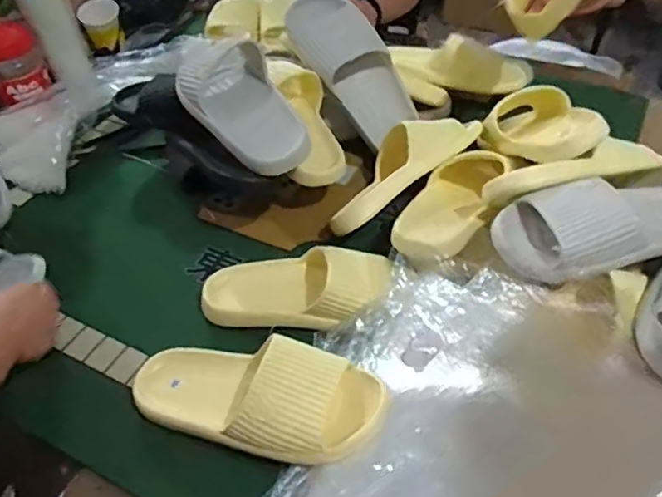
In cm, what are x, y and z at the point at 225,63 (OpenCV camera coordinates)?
(-13.8, -24.2, 76.3)

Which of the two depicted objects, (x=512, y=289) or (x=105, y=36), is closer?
(x=512, y=289)

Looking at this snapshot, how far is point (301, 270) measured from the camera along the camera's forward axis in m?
0.670

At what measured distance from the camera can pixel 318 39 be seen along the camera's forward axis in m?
0.779

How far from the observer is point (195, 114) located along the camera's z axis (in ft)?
2.345

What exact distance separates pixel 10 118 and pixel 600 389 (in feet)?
2.767

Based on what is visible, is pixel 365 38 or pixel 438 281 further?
pixel 365 38

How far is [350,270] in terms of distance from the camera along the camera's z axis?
0.633 metres

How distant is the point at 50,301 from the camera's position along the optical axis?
0.599 metres

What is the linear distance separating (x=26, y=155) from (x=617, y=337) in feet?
2.525

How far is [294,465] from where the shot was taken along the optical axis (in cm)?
51.8

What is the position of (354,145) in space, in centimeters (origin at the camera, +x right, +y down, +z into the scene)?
(3.4, -14.9, 84.8)

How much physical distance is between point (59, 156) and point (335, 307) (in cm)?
48.4

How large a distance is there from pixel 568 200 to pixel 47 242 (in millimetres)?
638

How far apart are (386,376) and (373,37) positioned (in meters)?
0.467

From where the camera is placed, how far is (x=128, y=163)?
0.845 metres

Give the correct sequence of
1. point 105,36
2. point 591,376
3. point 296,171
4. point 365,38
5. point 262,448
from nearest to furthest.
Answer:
point 262,448 < point 591,376 < point 296,171 < point 365,38 < point 105,36

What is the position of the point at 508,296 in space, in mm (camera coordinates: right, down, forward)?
(178, 48, 582)

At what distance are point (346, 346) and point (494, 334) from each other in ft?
0.478

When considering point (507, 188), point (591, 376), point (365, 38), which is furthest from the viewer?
point (365, 38)

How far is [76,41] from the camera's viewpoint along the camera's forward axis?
0.975 m

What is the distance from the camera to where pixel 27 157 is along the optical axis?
2.641 feet

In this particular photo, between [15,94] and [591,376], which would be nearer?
[591,376]
